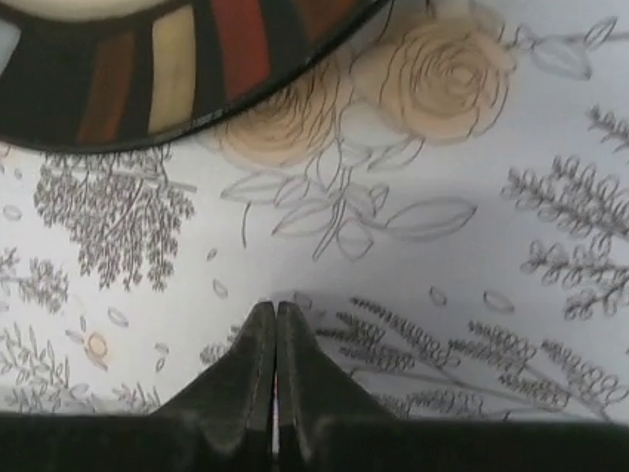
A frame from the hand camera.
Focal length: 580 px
Ranking the point at (163,225) and the point at (307,341) by distance from the camera, which comes out farther?
A: the point at (307,341)
B: the point at (163,225)
=> B
Ranking the point at (350,429) and the point at (379,85) by distance from the camera, which comes out farther?
A: the point at (350,429)
B: the point at (379,85)
=> B
If I'm looking through this camera, how far away is the point at (105,40)?
A: 219 mm
B: 355 mm
C: 135 mm
=> C
Checking: how far is the point at (105,40) from the point at (404,14)?
A: 119 mm
B: 69 mm
=> B
The point at (404,14): more than 60 mm from the lens or not?
A: No
B: Yes
=> B
